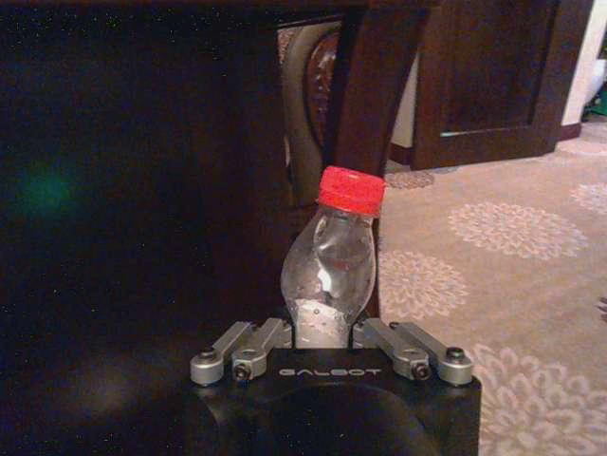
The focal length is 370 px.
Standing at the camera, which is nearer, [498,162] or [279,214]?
[279,214]

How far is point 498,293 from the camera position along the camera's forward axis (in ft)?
3.252

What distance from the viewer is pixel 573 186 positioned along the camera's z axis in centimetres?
162.5

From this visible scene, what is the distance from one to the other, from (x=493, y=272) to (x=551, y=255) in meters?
0.232

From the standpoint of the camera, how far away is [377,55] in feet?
1.024

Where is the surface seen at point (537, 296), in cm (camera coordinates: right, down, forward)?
(62.7, 17.5, 96.8)

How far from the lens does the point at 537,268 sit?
1.085m

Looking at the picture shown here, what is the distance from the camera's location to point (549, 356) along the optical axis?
31.12 inches

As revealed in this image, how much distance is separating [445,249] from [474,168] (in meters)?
0.901

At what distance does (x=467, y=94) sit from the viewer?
1798mm

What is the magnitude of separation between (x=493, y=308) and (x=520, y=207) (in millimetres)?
705

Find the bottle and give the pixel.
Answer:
(328,266)

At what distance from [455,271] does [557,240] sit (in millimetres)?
425

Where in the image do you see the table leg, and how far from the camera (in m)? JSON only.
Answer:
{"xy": [378, 96], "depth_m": 0.340}

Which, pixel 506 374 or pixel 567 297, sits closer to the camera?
pixel 506 374

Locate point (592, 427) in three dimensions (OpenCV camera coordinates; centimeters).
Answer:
(51.2, 34.5, 64.5)

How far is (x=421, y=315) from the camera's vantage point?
3.023ft

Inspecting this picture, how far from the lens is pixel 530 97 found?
1.871 meters

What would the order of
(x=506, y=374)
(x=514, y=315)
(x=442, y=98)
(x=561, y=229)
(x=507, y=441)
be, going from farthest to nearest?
(x=442, y=98) > (x=561, y=229) > (x=514, y=315) > (x=506, y=374) > (x=507, y=441)
